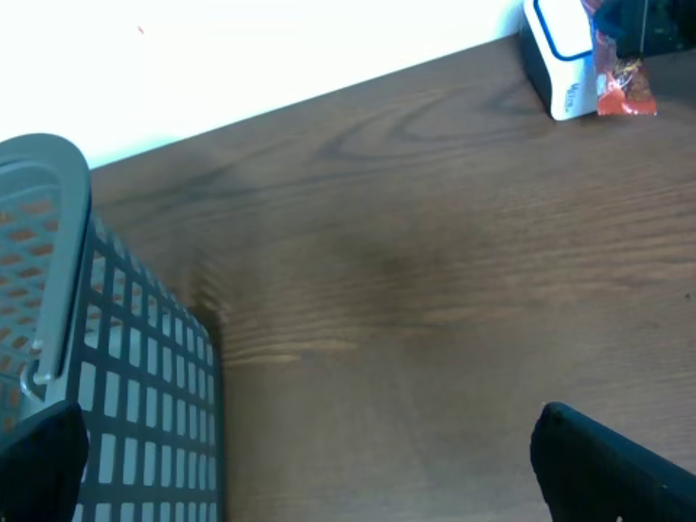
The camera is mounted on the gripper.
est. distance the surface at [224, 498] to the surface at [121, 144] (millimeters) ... 515
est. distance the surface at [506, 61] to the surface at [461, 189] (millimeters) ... 193
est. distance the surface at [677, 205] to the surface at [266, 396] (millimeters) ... 441
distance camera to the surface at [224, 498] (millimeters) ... 434
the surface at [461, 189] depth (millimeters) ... 534
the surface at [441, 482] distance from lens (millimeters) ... 411
